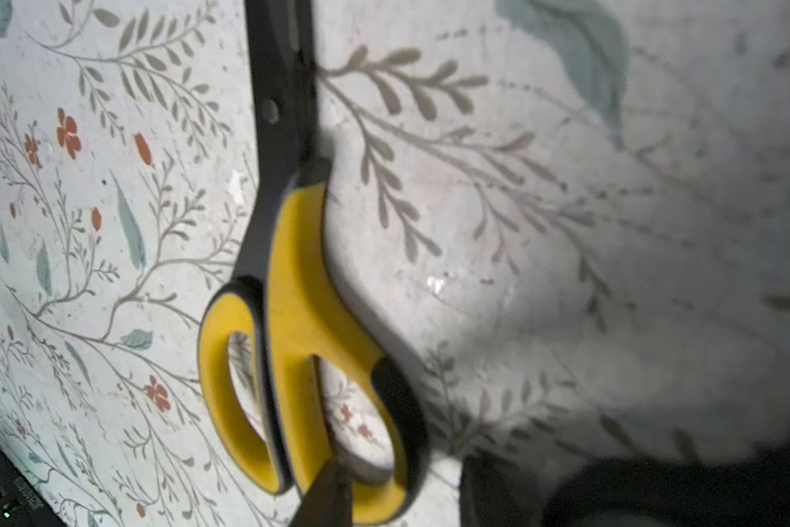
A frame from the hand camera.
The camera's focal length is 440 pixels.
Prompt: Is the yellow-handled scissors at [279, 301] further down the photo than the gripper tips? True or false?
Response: False.

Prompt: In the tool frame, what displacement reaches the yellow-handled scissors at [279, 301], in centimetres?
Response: Left 3.1 centimetres / up 2.9 centimetres / forward 2.0 centimetres.

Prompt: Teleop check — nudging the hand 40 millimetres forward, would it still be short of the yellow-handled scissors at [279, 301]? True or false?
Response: False.

